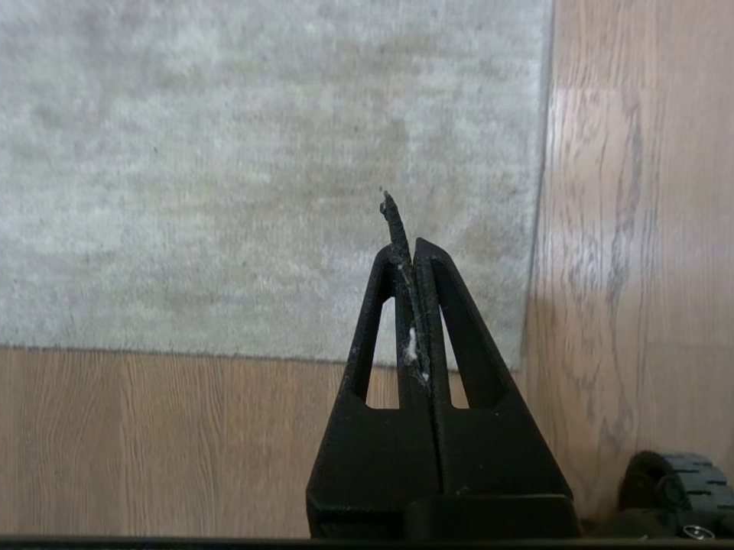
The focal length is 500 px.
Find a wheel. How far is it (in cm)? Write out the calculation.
Pixel: (672, 482)
Endpoints: (623, 480), (726, 483)
Span in the image = √((726 − 623)² + (483 − 480)²) = 103 px
Real span ≈ 10.8 cm
Distance from the camera = focal length × real span / span in the image = 500 × 10.8 / 103 = 52.4 cm
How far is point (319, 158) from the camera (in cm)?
56.8
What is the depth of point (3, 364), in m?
0.603
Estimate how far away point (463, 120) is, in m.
0.563
